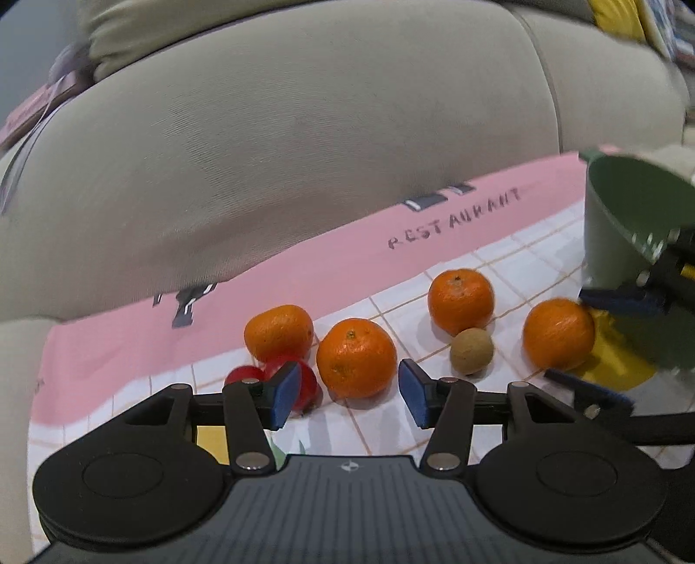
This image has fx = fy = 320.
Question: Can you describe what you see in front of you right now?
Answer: Several orange fruits, some round red items and a small brownish-green round item sit on a sheet with a pink border and a white grid pattern. A green container stands on the right, and a pale sofa is behind the sheet. My black gripper is at the bottom of the view.

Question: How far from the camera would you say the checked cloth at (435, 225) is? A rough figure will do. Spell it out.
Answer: thirty centimetres

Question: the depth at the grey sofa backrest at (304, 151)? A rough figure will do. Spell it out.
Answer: thirty-one centimetres

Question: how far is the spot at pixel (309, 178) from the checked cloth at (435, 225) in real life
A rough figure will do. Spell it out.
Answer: fourteen centimetres

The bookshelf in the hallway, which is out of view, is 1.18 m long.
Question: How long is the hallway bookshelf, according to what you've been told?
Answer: The hallway bookshelf is 1.18 m long.

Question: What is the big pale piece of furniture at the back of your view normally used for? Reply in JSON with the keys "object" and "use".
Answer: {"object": "sofa", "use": "sitting or lounging on"}

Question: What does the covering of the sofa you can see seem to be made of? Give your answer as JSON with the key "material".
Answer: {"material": "fabric"}

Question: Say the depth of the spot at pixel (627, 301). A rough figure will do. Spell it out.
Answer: eleven centimetres

